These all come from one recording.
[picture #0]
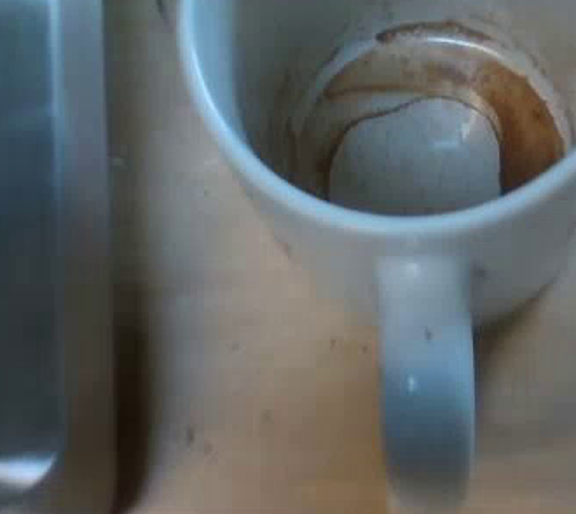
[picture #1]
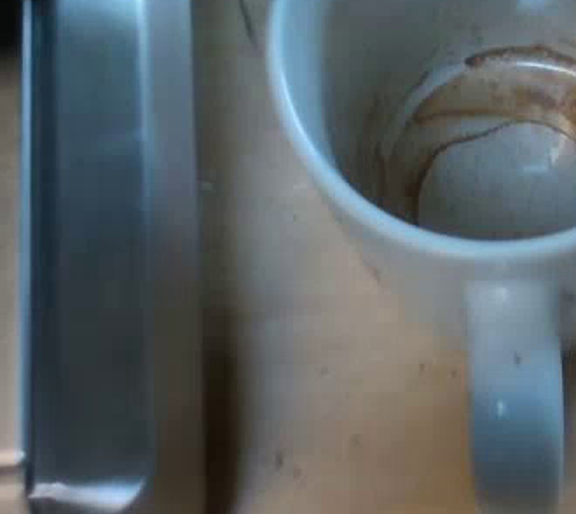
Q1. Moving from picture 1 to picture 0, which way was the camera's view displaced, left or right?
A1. right

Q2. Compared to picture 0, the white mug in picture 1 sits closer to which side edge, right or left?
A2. right

